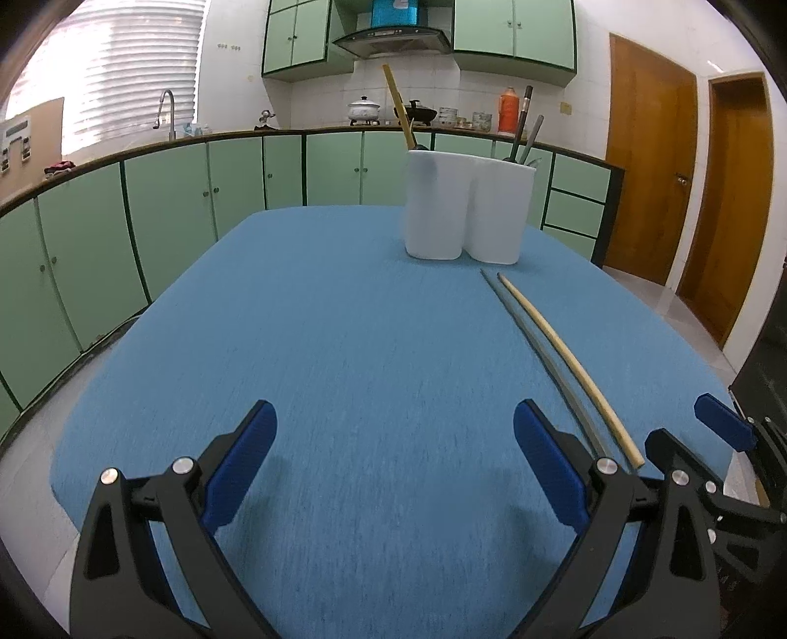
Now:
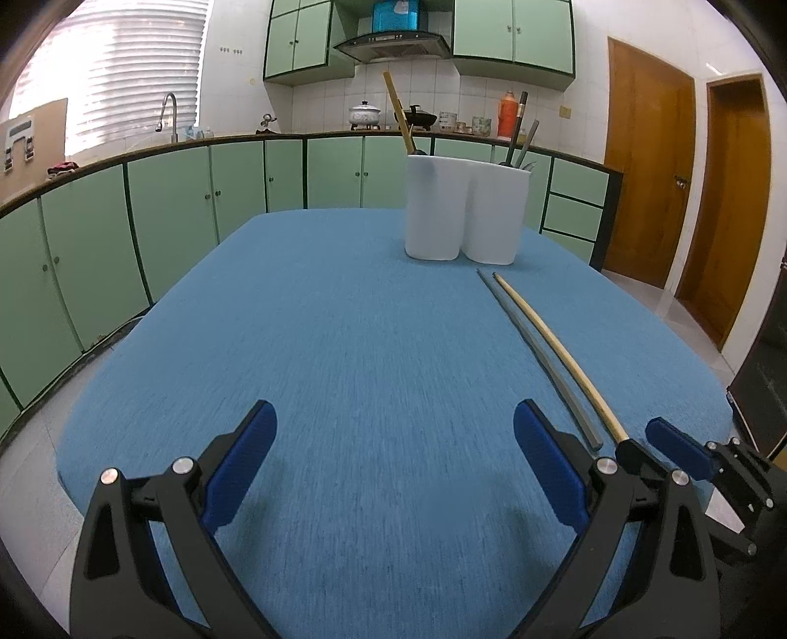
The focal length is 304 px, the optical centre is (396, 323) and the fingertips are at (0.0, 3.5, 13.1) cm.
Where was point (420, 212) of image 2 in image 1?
[421, 209]
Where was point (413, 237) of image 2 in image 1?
[414, 236]
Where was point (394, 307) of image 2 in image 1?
[394, 310]
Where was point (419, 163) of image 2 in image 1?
[420, 159]
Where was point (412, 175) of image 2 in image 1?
[413, 171]
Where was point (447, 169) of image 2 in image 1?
[450, 165]
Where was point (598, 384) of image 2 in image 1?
[600, 383]
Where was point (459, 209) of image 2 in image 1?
[461, 206]
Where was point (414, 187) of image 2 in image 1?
[415, 183]
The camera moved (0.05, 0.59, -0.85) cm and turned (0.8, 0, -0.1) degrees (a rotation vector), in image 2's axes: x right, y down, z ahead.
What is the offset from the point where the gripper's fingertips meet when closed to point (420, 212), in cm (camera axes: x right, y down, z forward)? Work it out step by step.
Match in image 1: (421, 209)
Lens distortion: small
Corrected for the turn = (421, 209) rotated by (-0.8, 0, 0.1) degrees = (421, 214)
Parallax in y = 214 - 212 = 2 px, too small to triangulate
Depth: about 32.7 cm
Right of the camera: about 2.8 cm
Down from the camera: about -12.6 cm
Offset = (right, down, depth) - fingertips = (2.8, -12.6, 32.7) - (0.0, 3.5, 13.1) = (2.8, -16.1, 19.6) cm
If I closed now, would that point be between the fingertips? no
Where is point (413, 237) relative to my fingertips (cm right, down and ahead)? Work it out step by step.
Match in image 1: (414, 236)
Lens distortion: small
Corrected for the turn = (414, 236) rotated by (-0.8, 0, 0.1) degrees = (414, 241)
Parallax in y = 241 - 237 = 4 px, too small to triangulate
Depth: about 34.6 cm
Right of the camera: about 2.1 cm
Down from the camera: about -10.1 cm
Offset = (right, down, depth) - fingertips = (2.1, -10.1, 34.6) - (0.0, 3.5, 13.1) = (2.1, -13.6, 21.5) cm
If I closed now, would that point be between the fingertips? no
